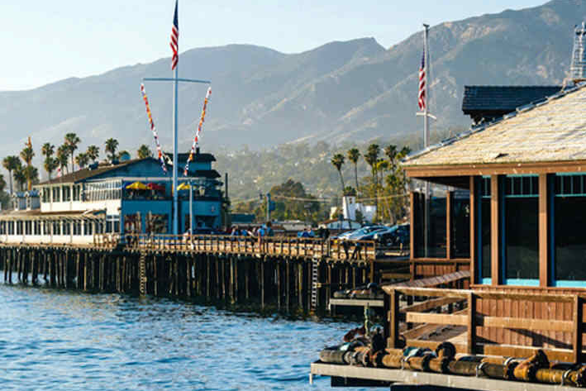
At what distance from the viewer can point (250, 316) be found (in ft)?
199

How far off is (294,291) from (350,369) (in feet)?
161

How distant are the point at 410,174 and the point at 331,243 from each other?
138ft

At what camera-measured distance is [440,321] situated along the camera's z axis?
1674 centimetres

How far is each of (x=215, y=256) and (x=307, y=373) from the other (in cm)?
3565

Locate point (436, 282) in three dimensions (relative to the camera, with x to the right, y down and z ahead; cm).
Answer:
(276, 167, 2055)

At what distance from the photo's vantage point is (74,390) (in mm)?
36371

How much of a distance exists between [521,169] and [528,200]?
1.03 meters

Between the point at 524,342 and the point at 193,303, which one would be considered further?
the point at 193,303

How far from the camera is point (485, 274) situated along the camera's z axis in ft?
63.7

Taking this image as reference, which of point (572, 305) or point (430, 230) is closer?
point (572, 305)

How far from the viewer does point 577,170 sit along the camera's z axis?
663 inches

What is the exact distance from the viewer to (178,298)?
247 feet

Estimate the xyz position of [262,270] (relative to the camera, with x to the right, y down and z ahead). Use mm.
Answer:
(-1859, 4635, 66957)

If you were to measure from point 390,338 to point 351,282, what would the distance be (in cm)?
4220

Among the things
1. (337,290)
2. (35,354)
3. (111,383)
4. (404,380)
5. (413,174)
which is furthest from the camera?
(337,290)

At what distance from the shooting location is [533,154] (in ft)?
57.5

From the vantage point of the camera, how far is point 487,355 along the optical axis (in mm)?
16367

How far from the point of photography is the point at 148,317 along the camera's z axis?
62.9 m

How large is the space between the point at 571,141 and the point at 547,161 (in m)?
0.79

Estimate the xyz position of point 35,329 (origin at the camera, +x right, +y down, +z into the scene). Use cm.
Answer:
(-1341, 700, 5806)

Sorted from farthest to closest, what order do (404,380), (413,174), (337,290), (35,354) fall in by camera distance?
(337,290) > (35,354) > (413,174) > (404,380)

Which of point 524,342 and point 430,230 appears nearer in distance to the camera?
point 524,342
